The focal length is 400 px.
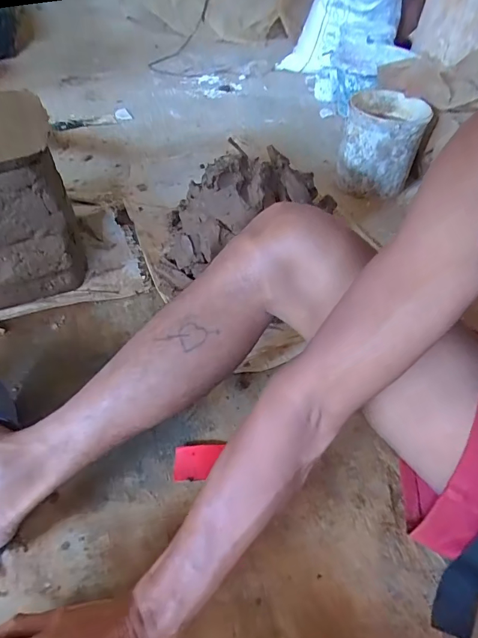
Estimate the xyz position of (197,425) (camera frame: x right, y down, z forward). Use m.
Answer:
(-0.058, 0.149, 0.562)

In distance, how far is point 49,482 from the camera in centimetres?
41.2

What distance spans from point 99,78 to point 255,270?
124.4 centimetres

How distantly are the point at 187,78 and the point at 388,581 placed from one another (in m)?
1.576

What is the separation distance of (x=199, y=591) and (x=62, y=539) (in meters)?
0.207

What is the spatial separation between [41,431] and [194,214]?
1.389 feet

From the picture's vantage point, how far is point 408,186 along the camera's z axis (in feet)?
3.131

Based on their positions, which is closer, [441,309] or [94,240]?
[441,309]

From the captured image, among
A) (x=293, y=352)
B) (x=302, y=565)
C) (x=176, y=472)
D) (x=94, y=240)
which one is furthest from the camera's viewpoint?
(x=94, y=240)

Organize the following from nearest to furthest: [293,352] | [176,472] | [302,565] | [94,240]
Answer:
[302,565] → [176,472] → [293,352] → [94,240]

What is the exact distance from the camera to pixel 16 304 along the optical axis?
678 mm

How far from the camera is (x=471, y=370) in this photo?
1.315 feet

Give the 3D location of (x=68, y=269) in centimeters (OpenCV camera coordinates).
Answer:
(-28.7, -8.4, 67.6)

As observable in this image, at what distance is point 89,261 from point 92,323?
0.140 m

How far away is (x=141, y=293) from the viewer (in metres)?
0.727

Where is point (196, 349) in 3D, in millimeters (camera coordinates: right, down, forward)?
(-43, 32, 412)

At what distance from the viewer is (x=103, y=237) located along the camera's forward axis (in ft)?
2.657

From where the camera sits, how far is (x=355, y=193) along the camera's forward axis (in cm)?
91.8

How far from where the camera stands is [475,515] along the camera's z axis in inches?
15.47

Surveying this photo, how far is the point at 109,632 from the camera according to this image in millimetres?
333

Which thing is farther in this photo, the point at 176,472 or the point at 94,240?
the point at 94,240

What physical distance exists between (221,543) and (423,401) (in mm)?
234

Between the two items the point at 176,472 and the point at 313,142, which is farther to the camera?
the point at 313,142
